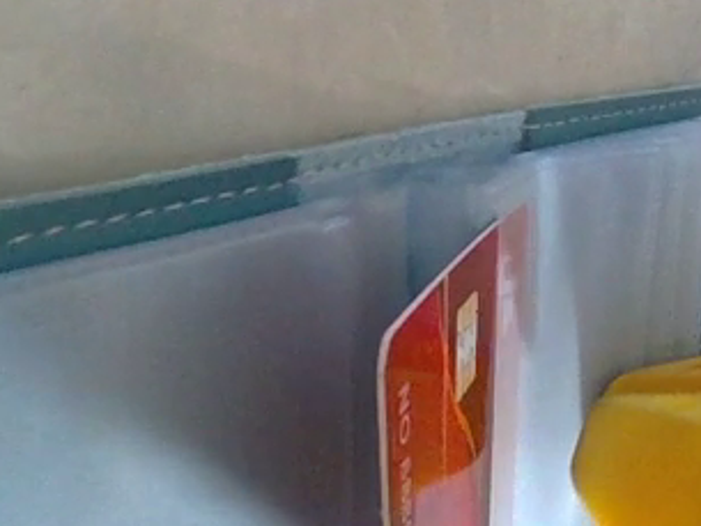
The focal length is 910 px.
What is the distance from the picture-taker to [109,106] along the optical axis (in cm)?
8.9

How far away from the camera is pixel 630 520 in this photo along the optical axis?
4.77 inches

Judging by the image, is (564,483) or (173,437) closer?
(173,437)

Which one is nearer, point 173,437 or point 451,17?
point 173,437

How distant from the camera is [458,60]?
11.9cm

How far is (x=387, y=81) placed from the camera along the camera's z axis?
0.365ft

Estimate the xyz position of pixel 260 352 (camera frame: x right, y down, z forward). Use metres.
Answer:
(-0.010, 0.010, 0.098)

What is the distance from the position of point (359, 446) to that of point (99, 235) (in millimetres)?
44

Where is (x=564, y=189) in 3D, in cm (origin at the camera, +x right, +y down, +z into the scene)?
(3.0, -1.0, 12.8)

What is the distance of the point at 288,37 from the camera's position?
0.330 ft

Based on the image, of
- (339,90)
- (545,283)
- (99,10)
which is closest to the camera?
(99,10)

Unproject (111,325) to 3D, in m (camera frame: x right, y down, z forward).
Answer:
(-0.023, 0.006, 0.086)

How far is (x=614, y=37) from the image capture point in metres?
0.140

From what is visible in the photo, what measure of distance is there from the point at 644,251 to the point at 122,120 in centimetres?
8.9

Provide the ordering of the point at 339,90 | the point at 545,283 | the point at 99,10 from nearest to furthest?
the point at 99,10, the point at 339,90, the point at 545,283

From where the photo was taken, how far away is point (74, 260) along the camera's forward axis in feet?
0.274

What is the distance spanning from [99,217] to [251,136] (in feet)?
0.070

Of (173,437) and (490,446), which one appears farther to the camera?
(490,446)

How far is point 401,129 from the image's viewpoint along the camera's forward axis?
0.114m

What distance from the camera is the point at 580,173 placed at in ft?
0.427

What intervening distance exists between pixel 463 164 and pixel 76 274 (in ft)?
0.179

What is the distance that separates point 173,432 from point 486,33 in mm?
66
